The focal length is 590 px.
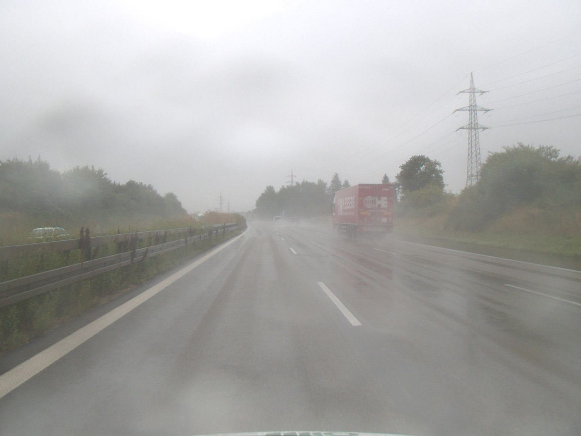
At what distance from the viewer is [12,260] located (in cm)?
807

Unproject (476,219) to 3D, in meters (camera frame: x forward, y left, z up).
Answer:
(49.17, -15.56, -0.15)

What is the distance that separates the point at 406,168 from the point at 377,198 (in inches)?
116

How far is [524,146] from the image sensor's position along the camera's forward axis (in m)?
50.2

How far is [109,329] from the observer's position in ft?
27.1

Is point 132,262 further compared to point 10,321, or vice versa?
point 132,262

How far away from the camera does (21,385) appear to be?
551 cm

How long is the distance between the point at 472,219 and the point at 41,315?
4518cm

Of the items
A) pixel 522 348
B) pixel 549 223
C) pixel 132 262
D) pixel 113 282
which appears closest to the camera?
pixel 522 348

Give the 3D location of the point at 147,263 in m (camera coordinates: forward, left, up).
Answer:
(15.90, 3.89, -1.17)

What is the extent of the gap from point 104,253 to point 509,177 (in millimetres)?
38969

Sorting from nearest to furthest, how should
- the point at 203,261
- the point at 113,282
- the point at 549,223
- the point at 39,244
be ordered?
the point at 39,244 → the point at 113,282 → the point at 203,261 → the point at 549,223

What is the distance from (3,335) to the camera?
6.97 m

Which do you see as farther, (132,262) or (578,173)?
(578,173)

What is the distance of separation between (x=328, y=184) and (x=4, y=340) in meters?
36.7

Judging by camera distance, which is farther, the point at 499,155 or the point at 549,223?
the point at 499,155

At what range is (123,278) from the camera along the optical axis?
13.1 meters

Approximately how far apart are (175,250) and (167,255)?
367 cm

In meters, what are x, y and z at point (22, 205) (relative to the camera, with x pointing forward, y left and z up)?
(70.37, 32.39, 1.42)

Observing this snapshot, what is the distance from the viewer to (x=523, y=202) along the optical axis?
4405cm

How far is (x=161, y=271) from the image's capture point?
1666 cm

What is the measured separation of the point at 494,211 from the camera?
44.3 metres

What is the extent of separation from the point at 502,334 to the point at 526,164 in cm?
3999
